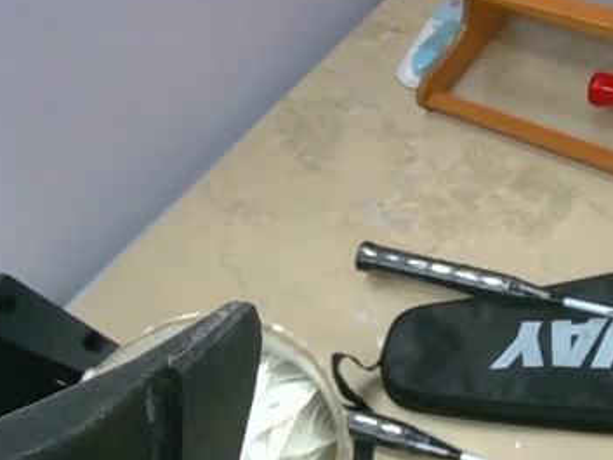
the spot at column 101, row 44 depth: 31.8 in
estimated depth of the spot at column 301, row 440: 7.4 in
depth at the spot at column 365, row 23: 38.3 in
3D dist the spot at column 365, row 23 to the spot at column 18, row 44: 16.1 in
the spot at column 101, row 49 depth estimate: 31.9 in
